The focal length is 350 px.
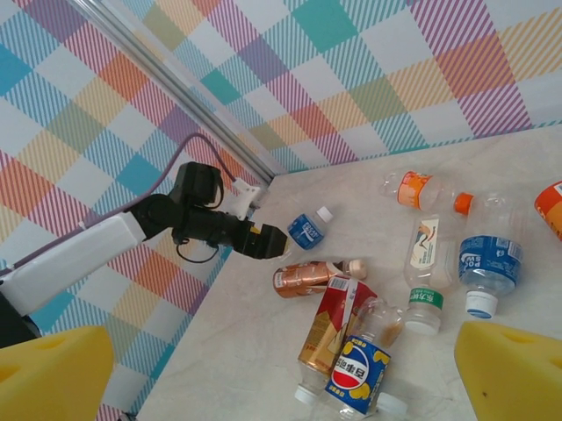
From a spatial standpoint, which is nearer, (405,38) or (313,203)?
(405,38)

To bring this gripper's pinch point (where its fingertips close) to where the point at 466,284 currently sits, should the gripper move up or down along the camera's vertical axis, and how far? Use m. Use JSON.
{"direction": "down", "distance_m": 0.054}

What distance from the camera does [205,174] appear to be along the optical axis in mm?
576

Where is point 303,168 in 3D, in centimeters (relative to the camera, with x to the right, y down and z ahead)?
(7.5, -12.1, 97.2)

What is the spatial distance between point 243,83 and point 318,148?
23.7cm

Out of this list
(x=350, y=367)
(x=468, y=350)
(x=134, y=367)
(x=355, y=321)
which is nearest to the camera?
(x=468, y=350)

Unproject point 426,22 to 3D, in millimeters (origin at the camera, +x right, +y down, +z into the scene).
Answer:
(217, -275, 495)

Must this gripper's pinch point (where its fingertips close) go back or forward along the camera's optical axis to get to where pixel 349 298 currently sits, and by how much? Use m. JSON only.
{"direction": "forward", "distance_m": 0.396}

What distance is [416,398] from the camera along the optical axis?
409 mm

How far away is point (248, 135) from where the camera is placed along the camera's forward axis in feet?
3.150

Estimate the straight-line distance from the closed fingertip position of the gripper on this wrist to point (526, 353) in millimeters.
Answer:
55

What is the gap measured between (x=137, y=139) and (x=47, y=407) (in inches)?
33.87

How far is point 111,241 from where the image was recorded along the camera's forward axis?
48.3 centimetres

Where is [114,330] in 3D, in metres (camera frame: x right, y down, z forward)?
(-0.376, 0.275, 0.793)

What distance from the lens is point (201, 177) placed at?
573 millimetres

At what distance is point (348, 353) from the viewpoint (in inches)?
17.20

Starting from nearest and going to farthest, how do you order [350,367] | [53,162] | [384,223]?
[350,367]
[384,223]
[53,162]

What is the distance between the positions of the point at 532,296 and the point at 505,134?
0.289 metres

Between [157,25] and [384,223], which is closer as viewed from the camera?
[384,223]

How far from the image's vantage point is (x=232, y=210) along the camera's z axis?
62.7cm

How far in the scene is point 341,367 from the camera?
43.2cm

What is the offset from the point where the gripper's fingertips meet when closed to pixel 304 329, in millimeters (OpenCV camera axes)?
(46, 168, 501)

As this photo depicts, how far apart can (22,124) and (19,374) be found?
82.2cm

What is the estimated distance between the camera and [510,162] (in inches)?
20.53

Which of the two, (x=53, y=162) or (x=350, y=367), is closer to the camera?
(x=350, y=367)

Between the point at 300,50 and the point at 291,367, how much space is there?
22.13 inches

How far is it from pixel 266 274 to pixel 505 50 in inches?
22.69
